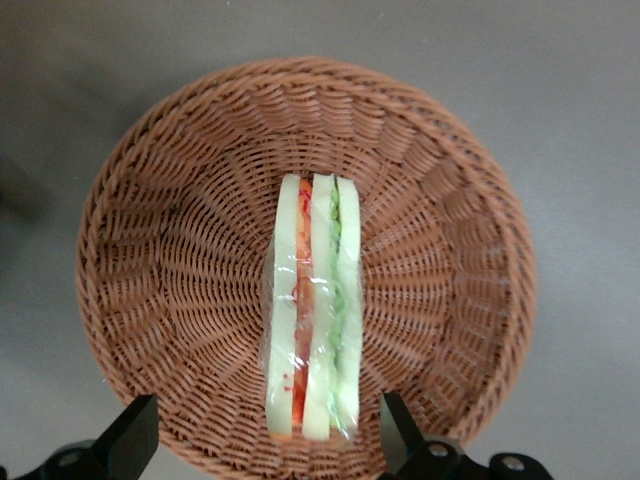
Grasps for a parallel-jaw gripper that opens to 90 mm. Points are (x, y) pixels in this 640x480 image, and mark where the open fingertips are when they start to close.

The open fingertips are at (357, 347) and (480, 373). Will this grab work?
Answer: No

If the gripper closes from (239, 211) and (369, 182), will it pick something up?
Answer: No

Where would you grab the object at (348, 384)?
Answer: [[246, 303], [393, 304]]

